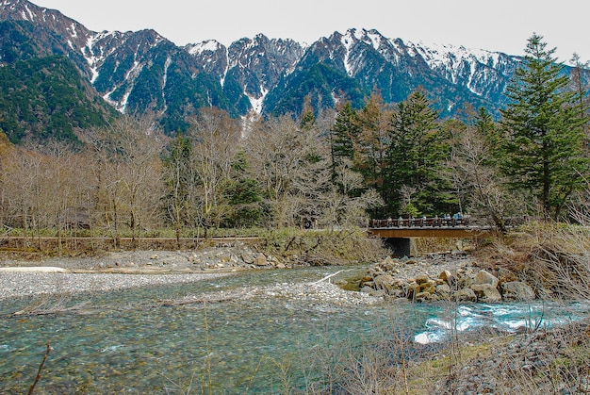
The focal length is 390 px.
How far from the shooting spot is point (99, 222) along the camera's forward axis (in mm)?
28562

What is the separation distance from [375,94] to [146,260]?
29.0m

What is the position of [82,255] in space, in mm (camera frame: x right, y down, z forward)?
(-13428, 3632, 24641)

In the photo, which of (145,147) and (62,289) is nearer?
(62,289)

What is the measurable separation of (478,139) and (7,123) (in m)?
76.1

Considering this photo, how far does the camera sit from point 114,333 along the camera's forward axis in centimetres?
944

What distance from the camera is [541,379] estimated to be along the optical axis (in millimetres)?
4465

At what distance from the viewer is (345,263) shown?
2666 centimetres

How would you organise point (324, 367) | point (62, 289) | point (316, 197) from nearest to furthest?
1. point (324, 367)
2. point (62, 289)
3. point (316, 197)

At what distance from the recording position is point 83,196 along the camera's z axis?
28969 mm

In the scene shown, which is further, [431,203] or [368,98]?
[368,98]

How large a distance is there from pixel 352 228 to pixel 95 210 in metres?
19.1

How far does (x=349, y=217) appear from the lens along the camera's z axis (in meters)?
29.8

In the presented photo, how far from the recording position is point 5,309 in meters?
12.0

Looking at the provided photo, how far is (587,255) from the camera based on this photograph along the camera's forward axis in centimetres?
471

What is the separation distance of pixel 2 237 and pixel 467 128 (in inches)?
1544

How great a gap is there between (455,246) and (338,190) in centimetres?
1104

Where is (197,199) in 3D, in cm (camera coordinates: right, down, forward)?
(-812, 16, 3247)

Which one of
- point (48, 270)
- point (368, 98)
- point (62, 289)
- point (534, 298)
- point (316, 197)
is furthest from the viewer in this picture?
point (368, 98)

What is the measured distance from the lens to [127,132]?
2622 centimetres

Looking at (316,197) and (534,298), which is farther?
(316,197)

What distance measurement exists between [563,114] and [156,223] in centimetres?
3047

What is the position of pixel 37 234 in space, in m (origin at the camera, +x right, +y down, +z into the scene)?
(-19.08, 2.72, 28.88)
